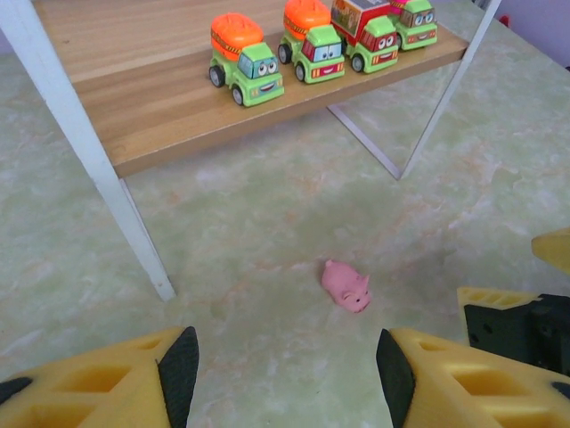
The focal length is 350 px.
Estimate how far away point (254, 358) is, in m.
0.28
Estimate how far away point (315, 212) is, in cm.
37.1
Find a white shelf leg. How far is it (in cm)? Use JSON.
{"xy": [20, 24], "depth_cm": 11.4}
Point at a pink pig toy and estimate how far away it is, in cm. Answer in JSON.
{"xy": [345, 284], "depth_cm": 29.8}
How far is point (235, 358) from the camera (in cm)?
28.1
